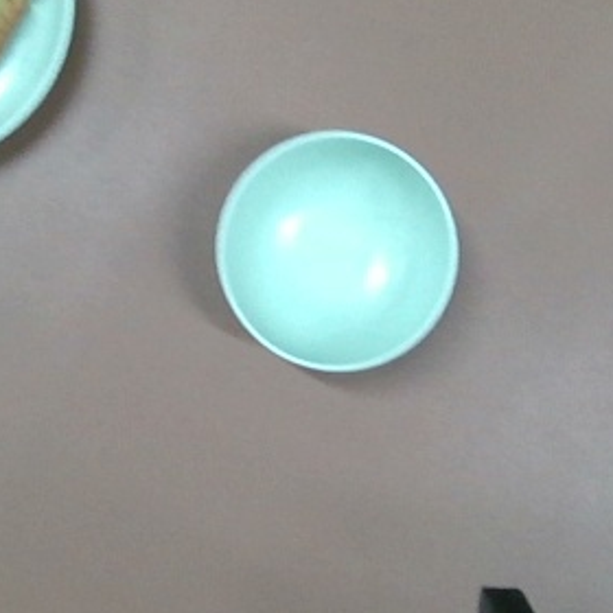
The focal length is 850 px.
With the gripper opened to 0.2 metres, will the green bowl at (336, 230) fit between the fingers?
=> yes
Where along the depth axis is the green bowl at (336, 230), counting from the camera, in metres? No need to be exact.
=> 0.52 metres
